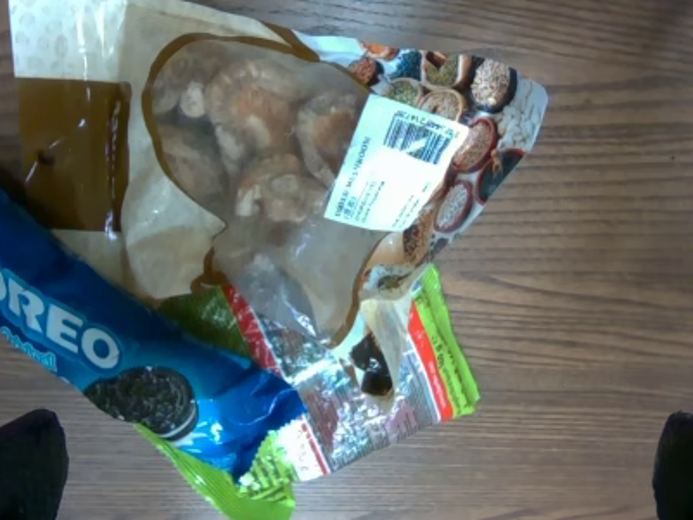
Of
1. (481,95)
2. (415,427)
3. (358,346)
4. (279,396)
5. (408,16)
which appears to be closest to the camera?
(481,95)

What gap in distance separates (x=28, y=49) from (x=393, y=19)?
16.6 centimetres

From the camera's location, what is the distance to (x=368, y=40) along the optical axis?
10.60 inches

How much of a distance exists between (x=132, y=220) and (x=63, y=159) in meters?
0.051

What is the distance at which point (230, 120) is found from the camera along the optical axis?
22.4 centimetres

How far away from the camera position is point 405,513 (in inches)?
14.37

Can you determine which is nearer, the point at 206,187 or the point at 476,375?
the point at 206,187

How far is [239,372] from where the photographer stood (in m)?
0.243

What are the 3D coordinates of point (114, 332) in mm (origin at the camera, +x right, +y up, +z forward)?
(-94, -29, 229)

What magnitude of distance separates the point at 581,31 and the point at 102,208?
9.97 inches

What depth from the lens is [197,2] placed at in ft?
0.836

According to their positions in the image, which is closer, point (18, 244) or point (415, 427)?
point (18, 244)

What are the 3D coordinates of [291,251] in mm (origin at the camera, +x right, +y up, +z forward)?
(-20, 3, 209)

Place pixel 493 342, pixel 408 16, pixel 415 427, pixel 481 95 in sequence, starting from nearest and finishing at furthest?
pixel 481 95 → pixel 408 16 → pixel 415 427 → pixel 493 342

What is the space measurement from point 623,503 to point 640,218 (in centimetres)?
20.7

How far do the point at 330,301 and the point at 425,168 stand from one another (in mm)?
61

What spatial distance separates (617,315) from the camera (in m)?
0.338

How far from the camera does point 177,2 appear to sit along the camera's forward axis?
25.1cm

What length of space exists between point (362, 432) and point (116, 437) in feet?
0.460

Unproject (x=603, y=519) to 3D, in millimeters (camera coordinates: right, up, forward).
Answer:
(180, -181, 391)

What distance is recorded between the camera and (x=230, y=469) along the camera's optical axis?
25.9 centimetres

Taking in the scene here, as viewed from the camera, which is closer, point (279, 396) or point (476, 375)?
point (279, 396)

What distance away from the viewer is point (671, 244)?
1.074 feet
